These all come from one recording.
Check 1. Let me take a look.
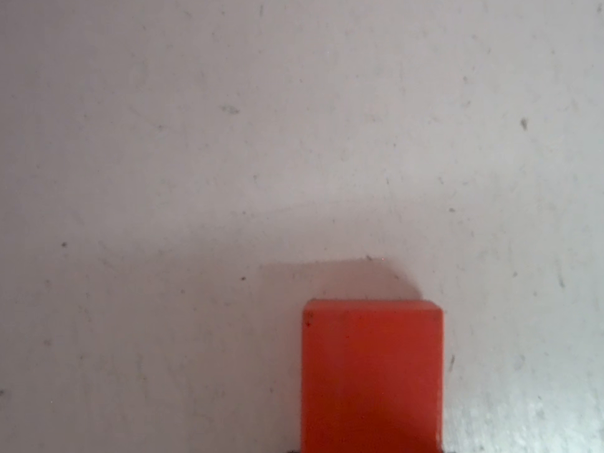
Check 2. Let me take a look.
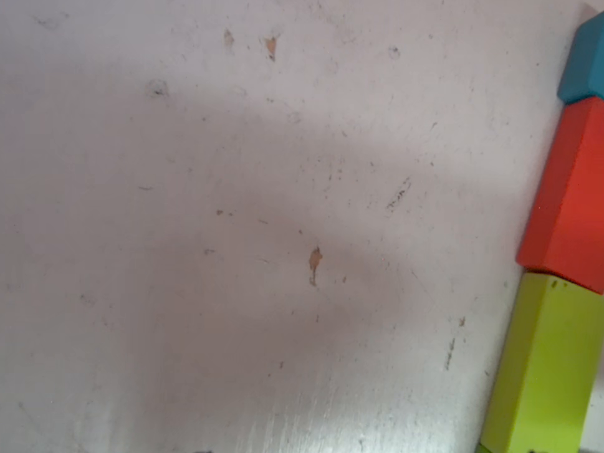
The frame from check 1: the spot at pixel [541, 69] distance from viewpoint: 9.4 centimeters
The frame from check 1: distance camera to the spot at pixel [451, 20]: 9.6 centimeters
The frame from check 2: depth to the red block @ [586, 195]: 13.1 centimeters
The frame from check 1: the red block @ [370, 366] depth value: 8.4 centimeters
